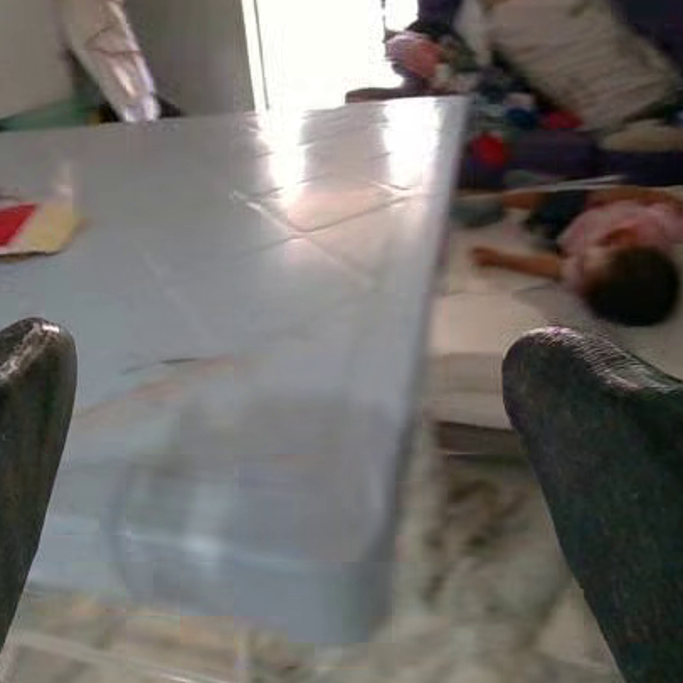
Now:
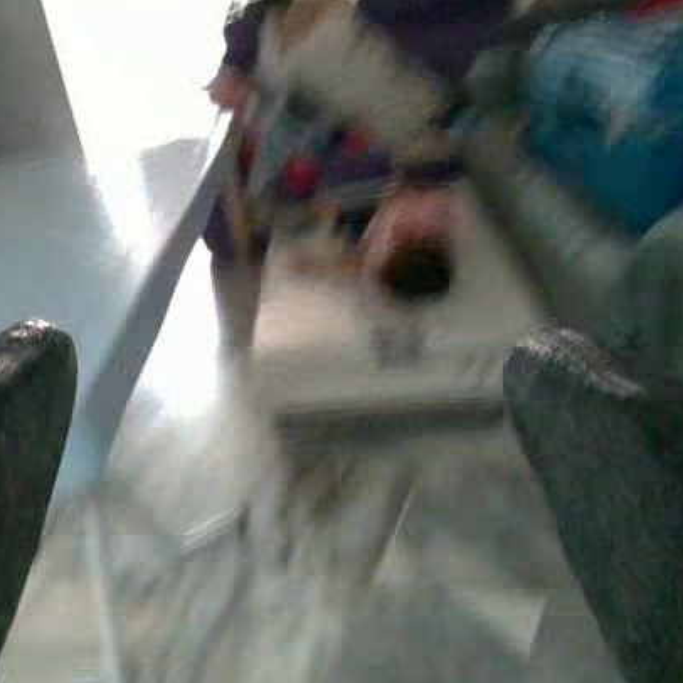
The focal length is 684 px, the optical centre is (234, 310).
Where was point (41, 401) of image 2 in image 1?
on the gripper
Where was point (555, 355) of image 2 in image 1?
on the gripper
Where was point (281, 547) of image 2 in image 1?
[428, 578]
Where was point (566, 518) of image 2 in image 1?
on the gripper
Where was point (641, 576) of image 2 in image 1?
on the gripper
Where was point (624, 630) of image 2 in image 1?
on the gripper
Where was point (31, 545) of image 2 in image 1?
on the gripper
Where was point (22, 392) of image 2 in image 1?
on the gripper
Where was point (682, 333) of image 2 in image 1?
out of view
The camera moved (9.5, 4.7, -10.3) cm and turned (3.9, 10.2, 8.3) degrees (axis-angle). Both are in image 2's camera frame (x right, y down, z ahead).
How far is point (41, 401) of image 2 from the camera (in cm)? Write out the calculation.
Same point in image 1: it moves with the camera, so can't triangulate
Depth by eye ≈ 8.6 cm
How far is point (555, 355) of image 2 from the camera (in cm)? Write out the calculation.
Same point in image 1: it moves with the camera, so can't triangulate
Depth by eye ≈ 9.1 cm
